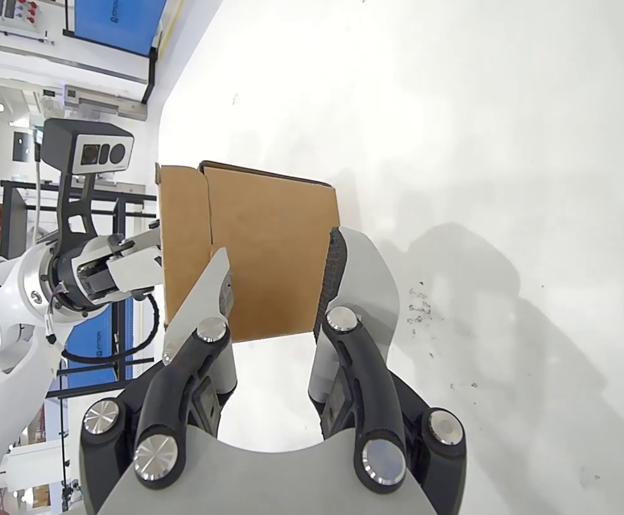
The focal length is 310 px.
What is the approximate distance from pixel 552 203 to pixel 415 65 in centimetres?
8.5

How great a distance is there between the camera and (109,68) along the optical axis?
2.885 metres

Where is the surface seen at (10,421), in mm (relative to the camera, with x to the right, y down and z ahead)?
(-298, 163, 265)

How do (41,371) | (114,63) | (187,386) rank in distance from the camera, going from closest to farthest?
(187,386)
(41,371)
(114,63)

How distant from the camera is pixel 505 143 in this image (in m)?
0.110

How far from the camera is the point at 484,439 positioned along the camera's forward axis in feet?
0.381

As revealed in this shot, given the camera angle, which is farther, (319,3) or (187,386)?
(319,3)

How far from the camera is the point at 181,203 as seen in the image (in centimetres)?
12.9

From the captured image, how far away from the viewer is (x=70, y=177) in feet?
0.695

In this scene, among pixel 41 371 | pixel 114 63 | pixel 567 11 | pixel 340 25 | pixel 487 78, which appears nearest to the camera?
pixel 567 11

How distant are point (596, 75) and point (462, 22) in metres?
0.057

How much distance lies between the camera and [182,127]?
454mm

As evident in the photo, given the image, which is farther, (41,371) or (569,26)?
(41,371)

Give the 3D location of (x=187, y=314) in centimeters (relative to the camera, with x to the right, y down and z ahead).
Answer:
(-4.0, 1.8, 9.3)

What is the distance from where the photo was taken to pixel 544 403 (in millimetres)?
101

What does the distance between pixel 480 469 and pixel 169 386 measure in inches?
4.64

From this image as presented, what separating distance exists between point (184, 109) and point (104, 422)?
491 millimetres

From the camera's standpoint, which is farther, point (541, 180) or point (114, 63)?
point (114, 63)

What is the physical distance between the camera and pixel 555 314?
100mm

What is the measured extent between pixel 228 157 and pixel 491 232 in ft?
0.878

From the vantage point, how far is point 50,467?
3183 mm

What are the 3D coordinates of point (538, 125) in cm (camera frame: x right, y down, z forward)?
(7.4, -4.3, 10.2)

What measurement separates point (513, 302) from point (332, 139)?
0.419 feet
